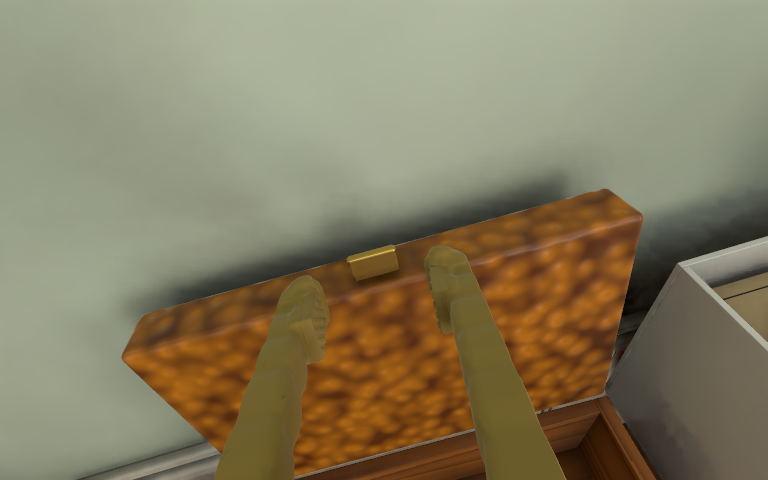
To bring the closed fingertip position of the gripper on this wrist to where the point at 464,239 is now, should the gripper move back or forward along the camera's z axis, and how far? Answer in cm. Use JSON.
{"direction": "forward", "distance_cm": 7.0}

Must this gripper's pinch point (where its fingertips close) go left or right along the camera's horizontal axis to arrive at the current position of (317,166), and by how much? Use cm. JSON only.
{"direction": "left", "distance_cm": 3.7}

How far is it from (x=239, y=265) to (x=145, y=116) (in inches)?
4.63

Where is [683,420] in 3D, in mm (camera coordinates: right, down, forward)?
(262, 158, 329)

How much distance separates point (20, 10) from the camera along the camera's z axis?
0.497ft

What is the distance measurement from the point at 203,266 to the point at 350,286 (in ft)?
0.373

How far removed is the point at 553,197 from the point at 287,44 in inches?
8.66

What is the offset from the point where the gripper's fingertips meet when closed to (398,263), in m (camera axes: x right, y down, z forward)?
(0.012, -0.008, 0.056)

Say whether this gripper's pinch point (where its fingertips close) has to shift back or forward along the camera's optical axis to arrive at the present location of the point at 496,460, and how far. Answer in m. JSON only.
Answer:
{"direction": "back", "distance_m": 0.106}

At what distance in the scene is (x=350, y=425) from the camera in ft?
1.004

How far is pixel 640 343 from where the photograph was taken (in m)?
0.358

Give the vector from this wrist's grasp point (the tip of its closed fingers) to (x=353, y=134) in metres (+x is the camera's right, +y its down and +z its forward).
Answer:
(-0.014, -0.084, 0.048)

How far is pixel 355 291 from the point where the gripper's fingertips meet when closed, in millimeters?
57

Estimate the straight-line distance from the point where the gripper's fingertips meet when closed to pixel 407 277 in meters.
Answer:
0.057

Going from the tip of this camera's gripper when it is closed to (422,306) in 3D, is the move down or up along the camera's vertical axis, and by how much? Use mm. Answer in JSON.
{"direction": "down", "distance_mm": 20}

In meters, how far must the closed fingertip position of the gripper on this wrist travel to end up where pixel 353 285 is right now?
0.061

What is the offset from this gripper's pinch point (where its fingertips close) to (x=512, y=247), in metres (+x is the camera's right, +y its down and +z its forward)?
(0.081, -0.018, 0.055)

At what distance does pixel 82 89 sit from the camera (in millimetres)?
175

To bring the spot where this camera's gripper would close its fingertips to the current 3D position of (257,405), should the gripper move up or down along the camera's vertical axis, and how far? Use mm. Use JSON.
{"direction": "down", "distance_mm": 20}

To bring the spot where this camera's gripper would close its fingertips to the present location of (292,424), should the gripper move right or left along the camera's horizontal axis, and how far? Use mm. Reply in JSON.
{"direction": "left", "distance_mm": 21}
